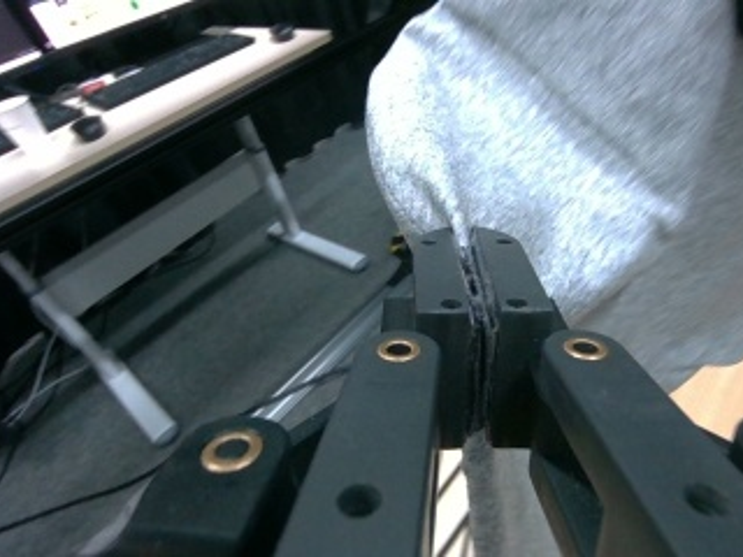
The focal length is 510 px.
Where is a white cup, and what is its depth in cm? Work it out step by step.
Location: (15, 119)
Edges: (8, 138), (34, 112)
Size in the image = √((34 − 8)² + (138 − 112)²) = 37 px
Real size ≈ 7.0 cm
Depth = focal length × real size ÷ size in the image = 510 × 7.0 ÷ 37 = 96.5 cm
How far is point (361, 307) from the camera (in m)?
1.553
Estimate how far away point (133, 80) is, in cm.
119.9
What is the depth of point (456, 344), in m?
0.085
